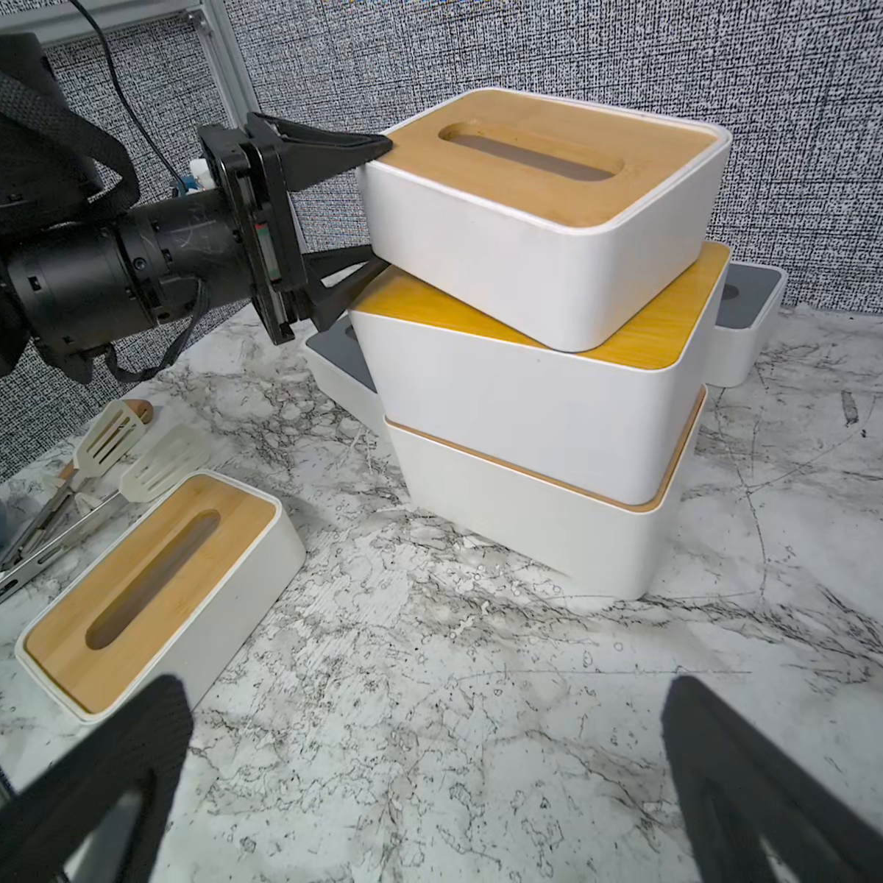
The off-center distance of the bamboo-lidded white tissue box at (537,204) from the gripper centerline is 4.7 cm right.
Ignoring sideways offset, the bamboo-lidded white tissue box at (537,204) is ahead of the fingertips along the gripper's axis by 17.9 cm.
The fingertips will meet the yellow-orange lid at (645,344) after a gripper-frame move of 10.3 cm right, 1.5 cm up and 17.0 cm forward.
The TCP, moving up or down in the tool frame to center on the bamboo-lidded white tissue box at (537,204), needs to go 7.3 cm up.
